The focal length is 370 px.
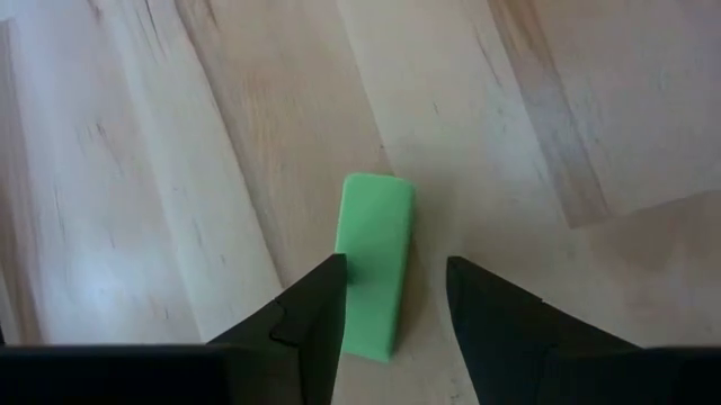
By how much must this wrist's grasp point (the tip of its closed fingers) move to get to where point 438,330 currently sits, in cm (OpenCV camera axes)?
(1.3, 1.9, 0.3)

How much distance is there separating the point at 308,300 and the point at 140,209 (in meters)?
0.100

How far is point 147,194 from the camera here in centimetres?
13.9

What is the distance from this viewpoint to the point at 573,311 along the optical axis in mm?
104

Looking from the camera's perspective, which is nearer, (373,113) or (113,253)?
(373,113)

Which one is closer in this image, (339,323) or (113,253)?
(339,323)

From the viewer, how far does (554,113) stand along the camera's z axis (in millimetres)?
105

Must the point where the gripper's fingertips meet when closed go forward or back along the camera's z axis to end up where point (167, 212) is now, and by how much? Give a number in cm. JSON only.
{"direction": "forward", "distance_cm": 2.7}

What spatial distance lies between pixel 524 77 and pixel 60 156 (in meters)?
0.179

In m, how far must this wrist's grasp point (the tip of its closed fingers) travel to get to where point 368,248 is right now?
0.011

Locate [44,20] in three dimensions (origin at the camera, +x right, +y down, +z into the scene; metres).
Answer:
(-0.133, -0.077, 0.151)

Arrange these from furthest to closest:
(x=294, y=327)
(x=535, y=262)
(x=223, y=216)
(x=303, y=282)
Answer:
1. (x=223, y=216)
2. (x=535, y=262)
3. (x=303, y=282)
4. (x=294, y=327)

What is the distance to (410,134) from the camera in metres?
0.115

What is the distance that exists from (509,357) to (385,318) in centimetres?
4.5

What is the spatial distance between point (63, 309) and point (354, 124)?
0.143 m

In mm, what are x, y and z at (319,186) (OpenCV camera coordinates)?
(-15, -7, 122)

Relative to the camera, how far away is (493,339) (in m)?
0.076

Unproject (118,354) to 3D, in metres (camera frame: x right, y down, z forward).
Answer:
(-0.024, 0.015, 0.035)

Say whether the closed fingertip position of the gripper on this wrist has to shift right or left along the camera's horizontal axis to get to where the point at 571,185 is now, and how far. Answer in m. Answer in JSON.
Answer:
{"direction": "right", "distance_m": 0.049}

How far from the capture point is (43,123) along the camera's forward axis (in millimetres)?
151

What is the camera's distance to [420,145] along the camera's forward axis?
0.373ft

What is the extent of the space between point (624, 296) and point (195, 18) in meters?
0.168

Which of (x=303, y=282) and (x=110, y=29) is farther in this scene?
(x=110, y=29)

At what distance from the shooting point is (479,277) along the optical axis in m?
0.088

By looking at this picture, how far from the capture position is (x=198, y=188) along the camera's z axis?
13.3 cm

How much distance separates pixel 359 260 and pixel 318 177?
1.25 inches

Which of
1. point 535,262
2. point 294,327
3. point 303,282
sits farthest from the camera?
point 535,262
